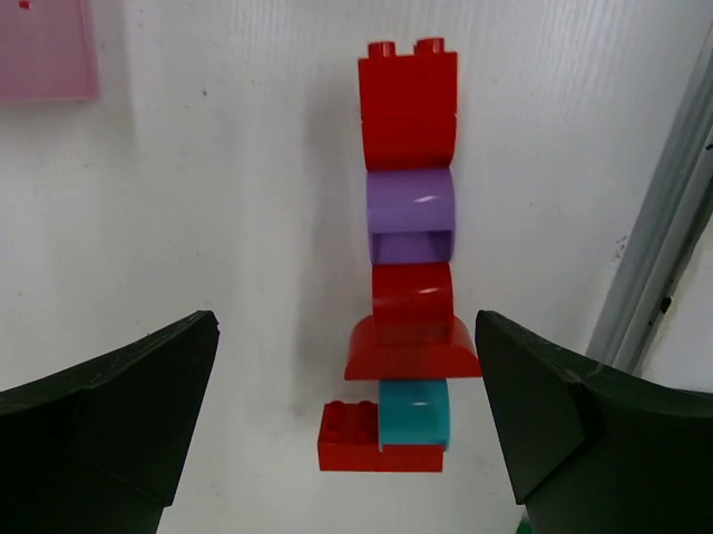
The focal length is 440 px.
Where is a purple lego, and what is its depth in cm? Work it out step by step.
Pixel: (409, 203)
Edge pixels: (367, 218), (453, 214)
Span in the image = √((453 - 367)² + (218 - 214)²) = 86 px
Actual span ≈ 3.1 cm
Depth = focal length × actual span / span in the image = 440 × 3.1 / 86 = 15.9 cm
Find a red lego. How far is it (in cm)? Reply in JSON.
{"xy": [387, 350], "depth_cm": 19.1}
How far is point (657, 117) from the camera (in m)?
0.196
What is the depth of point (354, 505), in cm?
30.0
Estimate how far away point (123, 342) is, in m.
0.258
